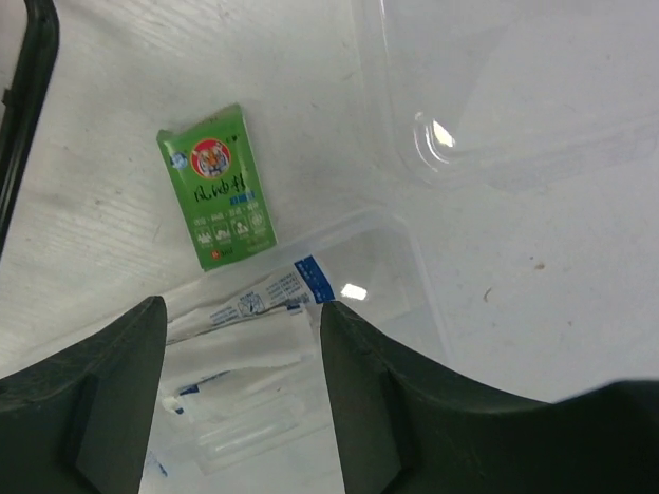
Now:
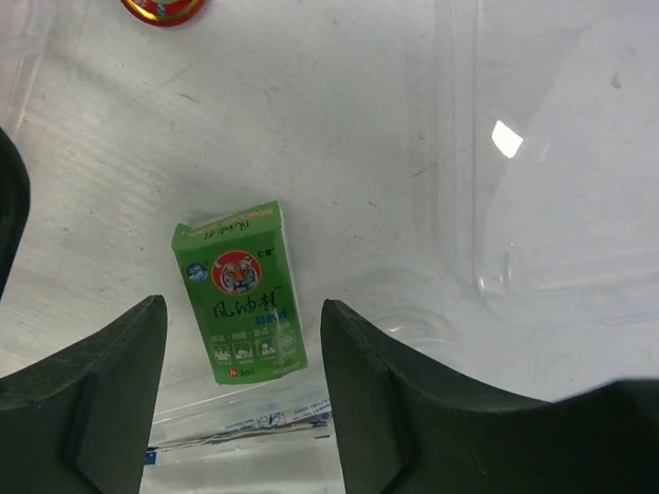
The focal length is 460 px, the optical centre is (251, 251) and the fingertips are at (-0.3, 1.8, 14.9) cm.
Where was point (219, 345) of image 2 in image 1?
[201, 228]
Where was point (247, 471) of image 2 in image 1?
[235, 355]
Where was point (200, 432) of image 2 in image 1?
[191, 323]
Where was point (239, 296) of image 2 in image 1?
[214, 179]
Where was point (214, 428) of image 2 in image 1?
[203, 316]
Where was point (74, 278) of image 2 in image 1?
[74, 193]
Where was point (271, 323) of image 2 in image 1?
[243, 203]
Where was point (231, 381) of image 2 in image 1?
[214, 263]
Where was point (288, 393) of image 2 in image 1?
[264, 276]
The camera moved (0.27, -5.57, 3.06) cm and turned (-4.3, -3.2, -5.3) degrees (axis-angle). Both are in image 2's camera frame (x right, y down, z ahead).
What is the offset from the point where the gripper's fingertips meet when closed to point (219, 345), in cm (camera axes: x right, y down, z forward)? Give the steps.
In image 1: (201, 228)
Lens distortion: small
Corrected for the turn = (201, 228) rotated by (4.3, 3.2, 5.3) degrees = (231, 190)
Disparity in y = 190 - 345 = -155 px
Pixels from centre = 190 - 251 = -61 px
Depth = (focal length * move down - pixels from centre * move ahead) / disparity = (460 * (-5.57) - (-61) * 3.06) / (-155) = (-2562.2 - (-186.66)) / (-155) = -2375.54 / (-155) = 15.3 cm
Right of the camera = (x - centre x) * depth / focal length = (219 - 251) * 15.3 / 460 = -1.1 cm
Down from the camera = (y - centre y) * depth / focal length = (345 - 251) * 15.3 / 460 = 3.1 cm
Offset = (right, down, depth) - fingertips = (-1.1, 3.1, 15.3) - (-0.3, 1.8, 14.9) = (-0.8, 1.3, 0.4) cm
Between the fingers? maybe
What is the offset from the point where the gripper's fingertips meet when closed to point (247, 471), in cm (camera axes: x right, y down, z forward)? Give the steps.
In image 1: (235, 355)
Lens distortion: small
Corrected for the turn = (235, 355) rotated by (4.3, 3.2, 5.3) degrees = (253, 319)
Disparity in y = 319 - 471 = -152 px
Pixels from centre = 319 - 251 = 68 px
Depth = (focal length * move down - pixels from centre * move ahead) / disparity = (460 * (-5.57) - 68 * 3.06) / (-152) = (-2562.2 - 208.08) / (-152) = -2770.28 / (-152) = 18.2 cm
Right of the camera = (x - centre x) * depth / focal length = (247 - 251) * 18.2 / 460 = -0.2 cm
Down from the camera = (y - centre y) * depth / focal length = (471 - 251) * 18.2 / 460 = 8.7 cm
Offset = (right, down, depth) - fingertips = (-0.2, 8.7, 18.2) - (-0.3, 1.8, 14.9) = (0.1, 6.9, 3.3) cm
Between the fingers? no
